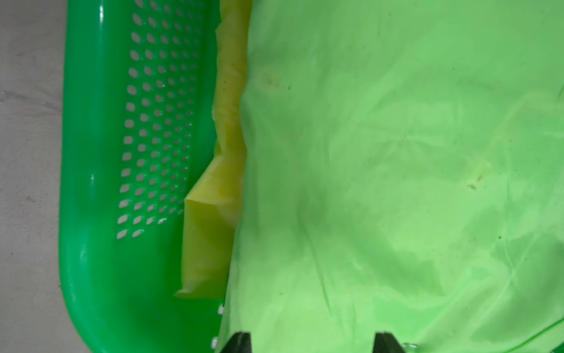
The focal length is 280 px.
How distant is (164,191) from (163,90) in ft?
0.182

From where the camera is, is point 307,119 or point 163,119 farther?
point 163,119

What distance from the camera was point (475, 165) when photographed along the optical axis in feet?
0.411

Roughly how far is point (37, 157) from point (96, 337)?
145 mm

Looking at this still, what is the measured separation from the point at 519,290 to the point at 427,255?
0.070 meters

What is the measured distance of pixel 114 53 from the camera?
0.128 m

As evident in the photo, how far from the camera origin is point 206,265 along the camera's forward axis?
7.29 inches

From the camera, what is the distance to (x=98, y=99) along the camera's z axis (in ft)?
0.411

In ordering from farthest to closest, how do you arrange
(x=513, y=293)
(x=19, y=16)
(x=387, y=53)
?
(x=19, y=16) → (x=513, y=293) → (x=387, y=53)

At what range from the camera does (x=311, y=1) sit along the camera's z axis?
113 millimetres

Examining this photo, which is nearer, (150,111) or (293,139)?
(293,139)

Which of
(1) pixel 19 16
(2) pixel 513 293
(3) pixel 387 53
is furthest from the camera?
(1) pixel 19 16

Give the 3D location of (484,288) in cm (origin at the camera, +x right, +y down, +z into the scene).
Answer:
(11.4, 5.9, 13.9)

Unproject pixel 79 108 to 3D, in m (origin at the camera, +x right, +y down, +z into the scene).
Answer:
(-0.078, -0.024, 0.123)

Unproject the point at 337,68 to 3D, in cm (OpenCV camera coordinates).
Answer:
(2.4, -4.2, 11.6)

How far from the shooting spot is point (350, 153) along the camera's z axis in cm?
12.3

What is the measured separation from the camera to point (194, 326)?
0.556 ft

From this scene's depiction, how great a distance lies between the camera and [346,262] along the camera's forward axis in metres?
0.129

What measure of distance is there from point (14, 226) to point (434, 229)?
0.283 m

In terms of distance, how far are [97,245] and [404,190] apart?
14.2 centimetres

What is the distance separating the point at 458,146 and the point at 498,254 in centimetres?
6.5

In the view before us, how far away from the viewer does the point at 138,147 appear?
0.500ft

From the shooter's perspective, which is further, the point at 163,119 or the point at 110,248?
the point at 163,119
